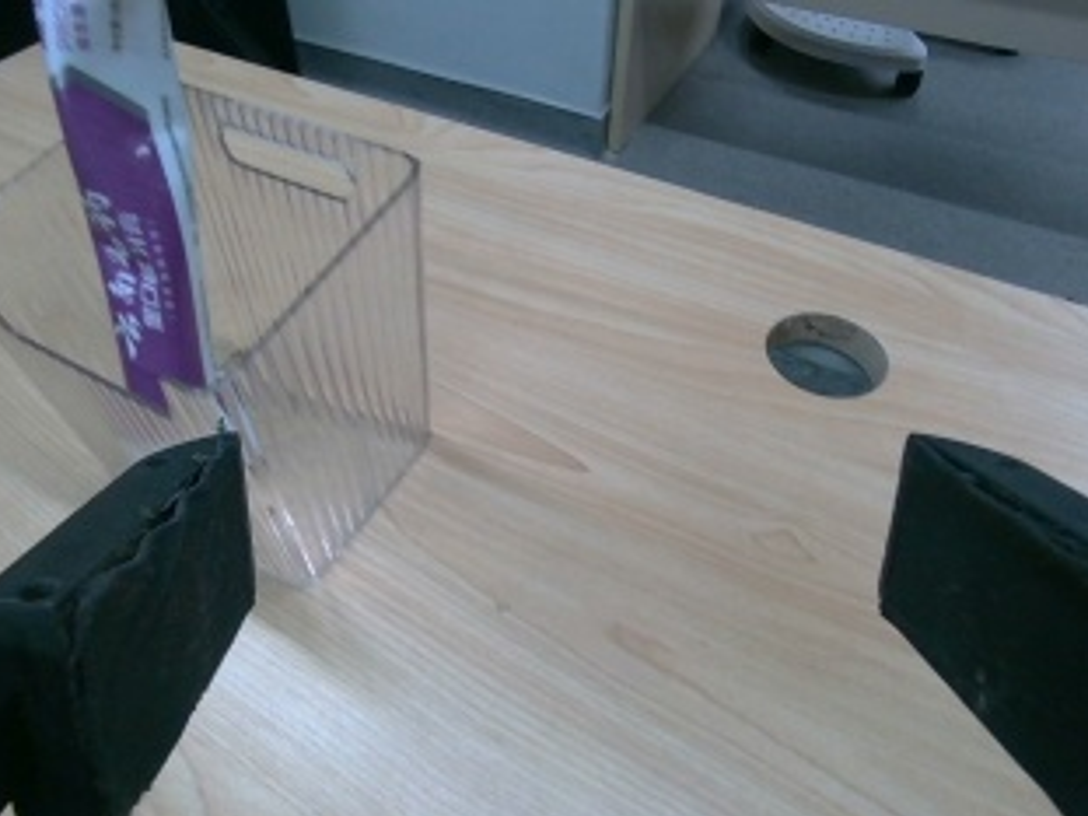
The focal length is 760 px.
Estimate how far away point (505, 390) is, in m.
0.31
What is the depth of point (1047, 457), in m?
0.28
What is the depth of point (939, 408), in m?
0.30
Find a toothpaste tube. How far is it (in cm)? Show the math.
Position in the image: (103, 36)
Opposite edges: (85, 208), (191, 185)
Apparent size = sqrt((191 - 85)^2 + (208 - 185)^2) = 108 px
Real size: about 3.1 cm
Depth = focal length * real size / apparent size = 760 * 3.1 / 108 = 21.8 cm
